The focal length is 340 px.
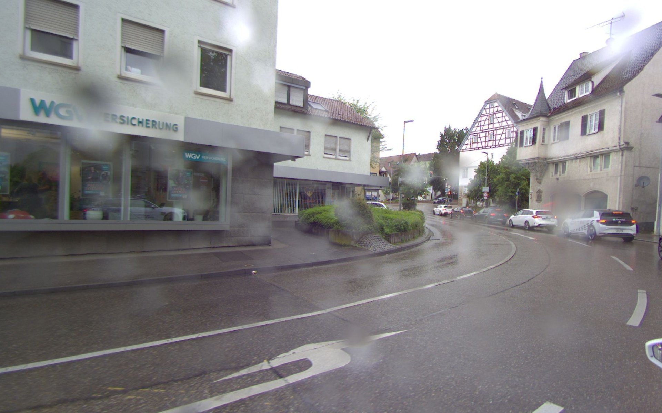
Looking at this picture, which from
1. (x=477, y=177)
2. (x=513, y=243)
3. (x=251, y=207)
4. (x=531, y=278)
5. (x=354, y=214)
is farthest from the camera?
(x=477, y=177)

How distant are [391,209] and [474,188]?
37.9 metres

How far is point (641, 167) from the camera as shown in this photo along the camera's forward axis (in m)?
23.3

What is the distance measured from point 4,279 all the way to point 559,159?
34.5 m

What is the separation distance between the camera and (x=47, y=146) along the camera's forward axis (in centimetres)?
1522

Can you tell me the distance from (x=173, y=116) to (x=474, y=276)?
8.50m

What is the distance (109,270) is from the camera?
862 centimetres

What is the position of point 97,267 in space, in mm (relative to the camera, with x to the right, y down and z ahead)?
(-5845, 1387, 8415)

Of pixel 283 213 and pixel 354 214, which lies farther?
pixel 283 213

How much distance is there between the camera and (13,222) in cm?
761

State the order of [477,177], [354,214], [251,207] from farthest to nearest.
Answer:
[477,177]
[354,214]
[251,207]

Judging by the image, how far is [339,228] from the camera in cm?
1261

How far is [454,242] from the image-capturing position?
48.4 feet

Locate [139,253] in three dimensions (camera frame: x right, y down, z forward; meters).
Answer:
(-5.09, 1.13, 8.89)

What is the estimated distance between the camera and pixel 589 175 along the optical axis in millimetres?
25409

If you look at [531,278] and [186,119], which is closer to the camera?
[531,278]

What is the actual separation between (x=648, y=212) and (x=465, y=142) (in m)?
40.7

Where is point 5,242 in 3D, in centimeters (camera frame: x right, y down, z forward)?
(-752, 73, 778)

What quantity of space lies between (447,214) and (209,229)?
128 ft

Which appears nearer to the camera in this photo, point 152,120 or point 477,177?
point 152,120

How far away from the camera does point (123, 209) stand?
873 centimetres

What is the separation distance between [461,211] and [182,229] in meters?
33.7

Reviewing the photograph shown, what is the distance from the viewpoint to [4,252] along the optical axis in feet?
25.5
